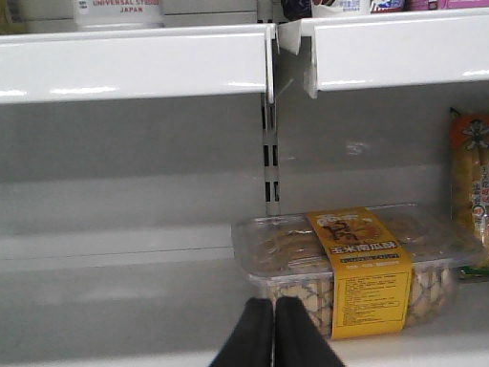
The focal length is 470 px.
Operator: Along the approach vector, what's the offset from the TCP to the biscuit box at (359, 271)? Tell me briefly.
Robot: Estimated 287 mm.
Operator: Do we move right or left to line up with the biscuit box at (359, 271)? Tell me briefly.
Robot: right
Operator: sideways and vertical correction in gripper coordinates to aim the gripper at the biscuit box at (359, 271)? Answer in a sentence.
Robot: Go 81 mm to the right and 135 mm down.
